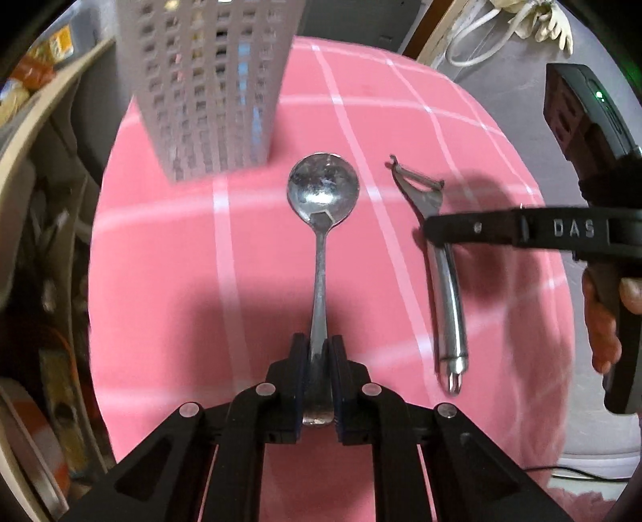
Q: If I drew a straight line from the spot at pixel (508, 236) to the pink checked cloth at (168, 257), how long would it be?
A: 17.9 centimeters
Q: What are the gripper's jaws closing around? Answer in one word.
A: Spoon
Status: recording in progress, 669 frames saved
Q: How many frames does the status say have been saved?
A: The status says 669 frames have been saved.
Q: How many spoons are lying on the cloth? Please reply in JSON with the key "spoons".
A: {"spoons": 1}
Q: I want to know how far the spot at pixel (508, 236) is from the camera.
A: 9.7 centimeters
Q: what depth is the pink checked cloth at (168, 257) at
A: 11.5 centimeters
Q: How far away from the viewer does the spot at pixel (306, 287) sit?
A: 12.7 centimeters
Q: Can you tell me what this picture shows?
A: A black gripper reaches over a round surface covered with a pink checked cloth, closing around the handle of a metal spoon, with a peeler and a grey perforated basket nearby.
